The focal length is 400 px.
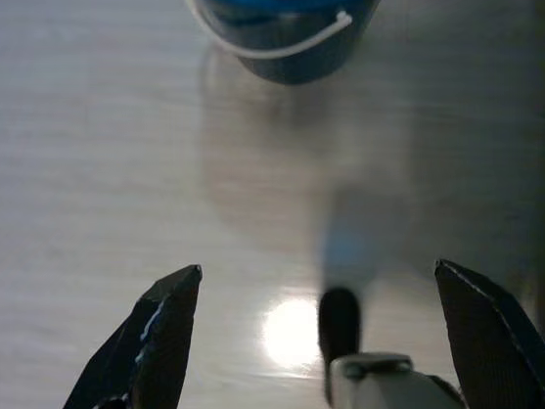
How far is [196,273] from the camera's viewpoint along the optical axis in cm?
11.3

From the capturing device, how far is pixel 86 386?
6.7cm

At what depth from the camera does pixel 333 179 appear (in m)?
0.639

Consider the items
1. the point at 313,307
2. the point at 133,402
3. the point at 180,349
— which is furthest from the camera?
the point at 313,307

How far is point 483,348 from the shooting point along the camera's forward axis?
3.27 inches

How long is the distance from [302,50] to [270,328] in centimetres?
40.9

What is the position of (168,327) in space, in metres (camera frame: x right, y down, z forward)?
(-0.022, 0.026, 0.084)

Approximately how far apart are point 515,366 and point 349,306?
55.2 cm

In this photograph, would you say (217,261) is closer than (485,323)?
No

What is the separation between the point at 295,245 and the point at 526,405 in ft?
1.839

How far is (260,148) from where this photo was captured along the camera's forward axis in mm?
645

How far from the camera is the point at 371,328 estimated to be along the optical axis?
0.614 metres

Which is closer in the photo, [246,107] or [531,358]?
[531,358]

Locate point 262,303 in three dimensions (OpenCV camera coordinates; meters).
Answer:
(-0.016, 0.159, 0.631)

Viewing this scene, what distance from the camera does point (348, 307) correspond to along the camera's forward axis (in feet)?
1.979

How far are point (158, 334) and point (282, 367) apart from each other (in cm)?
58.4

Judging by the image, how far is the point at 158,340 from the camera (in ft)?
0.256

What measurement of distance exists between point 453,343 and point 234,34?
17.42 inches

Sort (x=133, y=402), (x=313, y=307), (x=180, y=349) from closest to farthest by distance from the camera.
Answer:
(x=133, y=402) → (x=180, y=349) → (x=313, y=307)

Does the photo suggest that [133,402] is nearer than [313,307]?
Yes

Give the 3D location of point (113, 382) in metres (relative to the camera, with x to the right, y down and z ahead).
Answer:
(-0.027, 0.030, 0.066)

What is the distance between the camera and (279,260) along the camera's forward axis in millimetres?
627
